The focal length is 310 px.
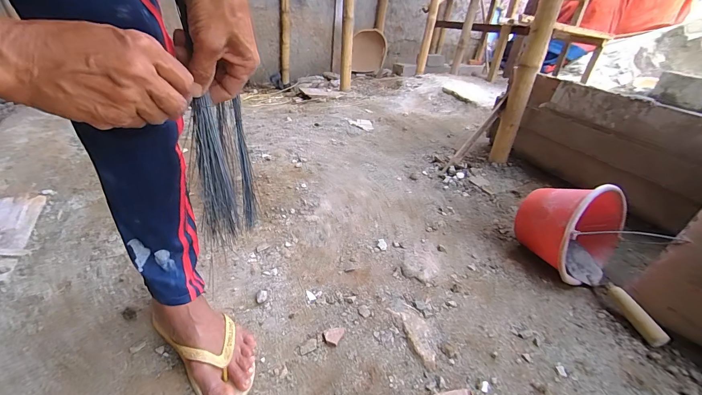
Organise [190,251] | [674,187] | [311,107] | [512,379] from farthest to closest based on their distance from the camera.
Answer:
[311,107] > [674,187] > [512,379] > [190,251]

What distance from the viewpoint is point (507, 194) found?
1061 mm

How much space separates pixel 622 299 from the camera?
27.25 inches

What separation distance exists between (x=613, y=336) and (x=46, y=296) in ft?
3.76

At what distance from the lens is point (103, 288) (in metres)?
0.62

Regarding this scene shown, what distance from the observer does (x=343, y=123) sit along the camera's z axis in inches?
60.86

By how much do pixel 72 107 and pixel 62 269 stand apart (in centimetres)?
60.9

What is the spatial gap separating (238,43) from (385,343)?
0.54 meters

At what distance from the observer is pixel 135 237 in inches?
17.78

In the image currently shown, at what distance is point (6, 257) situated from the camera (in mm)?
648

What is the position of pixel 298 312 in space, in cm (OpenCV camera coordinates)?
(-10.7, 23.4, 62.9)

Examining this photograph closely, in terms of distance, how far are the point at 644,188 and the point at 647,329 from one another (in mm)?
507

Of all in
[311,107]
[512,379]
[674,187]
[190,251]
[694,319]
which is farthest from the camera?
[311,107]

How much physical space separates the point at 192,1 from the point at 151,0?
0.365 feet

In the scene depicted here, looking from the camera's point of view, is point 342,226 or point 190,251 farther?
point 342,226

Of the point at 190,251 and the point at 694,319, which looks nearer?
the point at 190,251

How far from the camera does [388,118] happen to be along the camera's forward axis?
5.551 feet

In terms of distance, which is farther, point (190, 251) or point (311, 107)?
point (311, 107)

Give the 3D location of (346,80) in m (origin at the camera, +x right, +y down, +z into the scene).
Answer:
(-0.032, -0.805, 2.137)

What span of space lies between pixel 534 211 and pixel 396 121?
0.98 metres

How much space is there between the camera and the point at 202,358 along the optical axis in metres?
0.47

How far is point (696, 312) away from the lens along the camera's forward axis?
0.61 m

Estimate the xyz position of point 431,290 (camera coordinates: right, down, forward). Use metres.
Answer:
(0.181, 0.209, 0.699)
